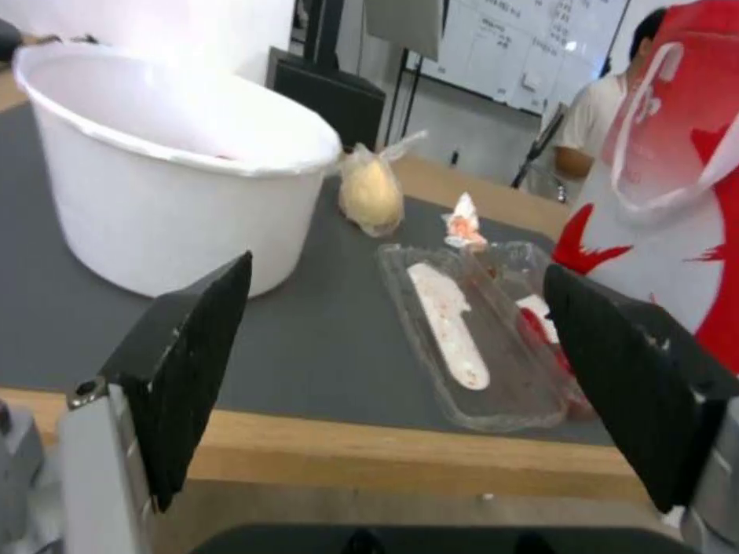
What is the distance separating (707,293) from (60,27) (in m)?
1.00

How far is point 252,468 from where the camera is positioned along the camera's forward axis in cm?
20.4

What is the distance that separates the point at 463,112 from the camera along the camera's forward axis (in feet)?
10.47

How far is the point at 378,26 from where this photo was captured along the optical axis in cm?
193.0

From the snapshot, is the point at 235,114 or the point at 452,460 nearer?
the point at 452,460

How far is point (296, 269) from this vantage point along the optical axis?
1.153 feet

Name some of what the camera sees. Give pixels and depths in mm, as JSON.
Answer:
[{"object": "bowl", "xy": [171, 180], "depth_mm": 224}]

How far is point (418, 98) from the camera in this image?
3.06 meters

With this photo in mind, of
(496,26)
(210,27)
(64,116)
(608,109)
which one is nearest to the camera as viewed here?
(64,116)

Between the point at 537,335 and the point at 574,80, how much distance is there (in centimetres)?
346.3

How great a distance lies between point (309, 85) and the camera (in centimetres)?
62.6

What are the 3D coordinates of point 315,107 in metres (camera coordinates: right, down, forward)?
(-0.092, -0.216, 0.647)

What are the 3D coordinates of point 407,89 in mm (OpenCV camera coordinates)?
(280, -1019, 2769)

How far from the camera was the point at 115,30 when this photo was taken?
68.5 cm

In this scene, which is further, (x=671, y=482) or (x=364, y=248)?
(x=364, y=248)

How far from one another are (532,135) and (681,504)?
3.71m

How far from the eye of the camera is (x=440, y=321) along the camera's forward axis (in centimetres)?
33.7

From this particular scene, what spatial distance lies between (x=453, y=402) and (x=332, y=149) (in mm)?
180
